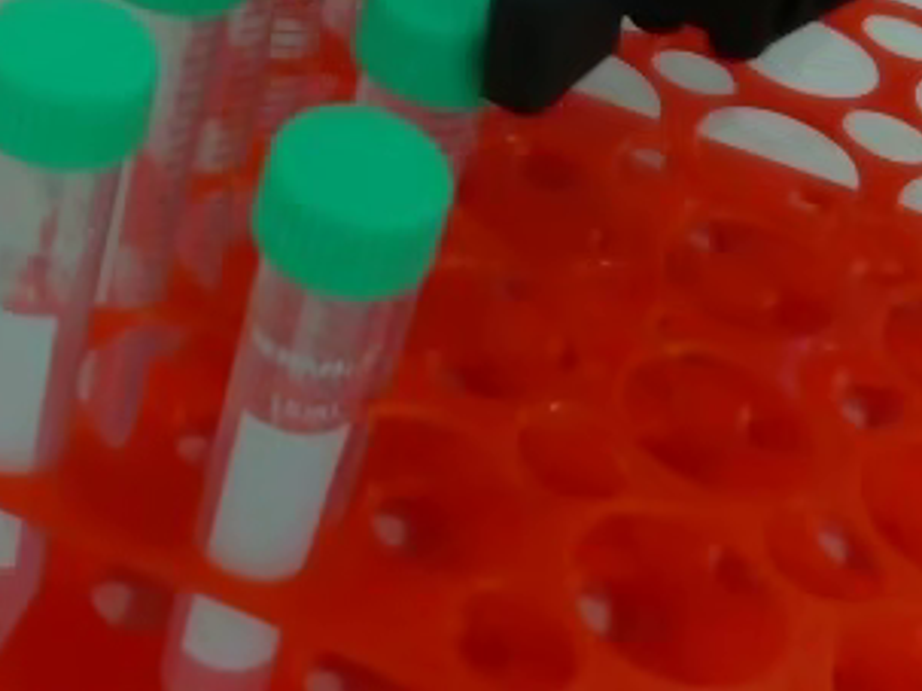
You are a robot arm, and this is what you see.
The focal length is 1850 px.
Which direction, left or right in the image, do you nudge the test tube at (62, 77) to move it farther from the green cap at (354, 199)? left
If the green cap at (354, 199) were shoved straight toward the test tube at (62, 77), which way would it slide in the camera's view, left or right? left
